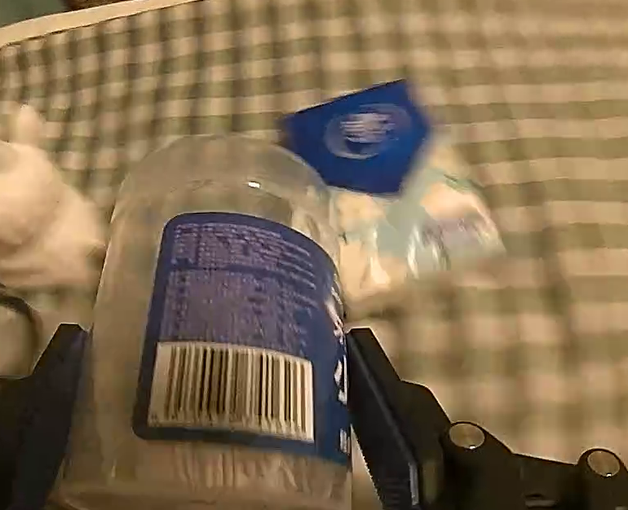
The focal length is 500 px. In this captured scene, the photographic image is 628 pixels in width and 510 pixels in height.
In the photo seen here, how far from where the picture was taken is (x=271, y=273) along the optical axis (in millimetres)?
103

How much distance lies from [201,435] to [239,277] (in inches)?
1.28

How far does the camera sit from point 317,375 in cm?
9.6

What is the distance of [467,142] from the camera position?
7.20 inches

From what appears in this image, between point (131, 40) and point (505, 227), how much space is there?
0.200 metres

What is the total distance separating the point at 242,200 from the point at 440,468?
71mm

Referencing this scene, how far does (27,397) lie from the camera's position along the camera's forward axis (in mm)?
78

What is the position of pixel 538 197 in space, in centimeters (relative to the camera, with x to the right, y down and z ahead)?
(8.2, -1.9, 16.9)

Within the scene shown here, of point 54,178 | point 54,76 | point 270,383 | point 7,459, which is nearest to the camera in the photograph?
point 7,459

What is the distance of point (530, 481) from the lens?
0.077 m

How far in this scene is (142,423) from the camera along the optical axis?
0.082 metres

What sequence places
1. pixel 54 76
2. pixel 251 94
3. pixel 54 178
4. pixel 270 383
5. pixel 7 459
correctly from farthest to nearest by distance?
pixel 54 76
pixel 251 94
pixel 54 178
pixel 270 383
pixel 7 459

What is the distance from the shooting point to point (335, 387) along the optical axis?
10.0 cm

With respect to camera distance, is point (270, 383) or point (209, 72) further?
point (209, 72)

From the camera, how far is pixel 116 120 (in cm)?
21.1

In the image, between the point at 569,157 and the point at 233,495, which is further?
the point at 569,157

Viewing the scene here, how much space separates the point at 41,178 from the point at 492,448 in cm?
15.4

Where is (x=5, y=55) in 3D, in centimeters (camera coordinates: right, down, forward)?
(-18.5, -12.1, 24.6)

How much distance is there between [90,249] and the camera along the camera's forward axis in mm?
177

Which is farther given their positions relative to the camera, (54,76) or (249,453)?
(54,76)

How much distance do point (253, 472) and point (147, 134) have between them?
16.4 cm

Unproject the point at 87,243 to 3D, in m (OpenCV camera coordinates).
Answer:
(-0.085, -0.003, 0.176)

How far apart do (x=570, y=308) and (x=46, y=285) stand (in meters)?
0.192
